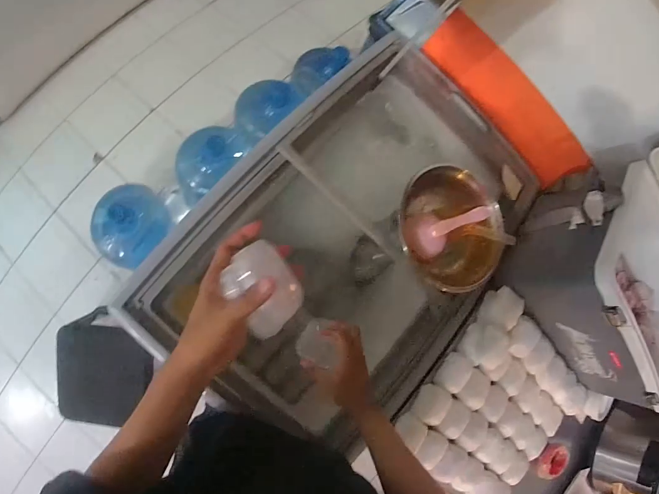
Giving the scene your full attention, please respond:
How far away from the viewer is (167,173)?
1.443 meters

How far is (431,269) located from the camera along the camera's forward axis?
79.6cm

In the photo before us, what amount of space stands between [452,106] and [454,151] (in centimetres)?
14.1

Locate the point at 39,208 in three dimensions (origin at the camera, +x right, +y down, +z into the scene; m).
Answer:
(-1.209, -0.177, 1.270)

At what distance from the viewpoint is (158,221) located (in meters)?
1.258

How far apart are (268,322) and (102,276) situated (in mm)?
1211

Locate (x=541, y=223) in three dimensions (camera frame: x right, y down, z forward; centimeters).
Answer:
(47.8, -5.6, 77.1)

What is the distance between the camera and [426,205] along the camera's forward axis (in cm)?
80.0

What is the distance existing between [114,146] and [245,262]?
1399 mm

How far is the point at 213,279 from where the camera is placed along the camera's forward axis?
364 mm

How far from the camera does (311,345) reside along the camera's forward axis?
651 millimetres

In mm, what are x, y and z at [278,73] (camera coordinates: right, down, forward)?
(-230, -820, 1667)

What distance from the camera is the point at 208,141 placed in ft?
3.520

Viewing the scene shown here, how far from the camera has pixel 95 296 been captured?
1.260m

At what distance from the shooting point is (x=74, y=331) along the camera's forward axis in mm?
864

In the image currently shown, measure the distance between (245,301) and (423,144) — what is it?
0.819m

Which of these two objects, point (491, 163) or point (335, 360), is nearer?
point (335, 360)

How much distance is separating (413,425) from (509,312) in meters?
0.315

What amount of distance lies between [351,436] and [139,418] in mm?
512
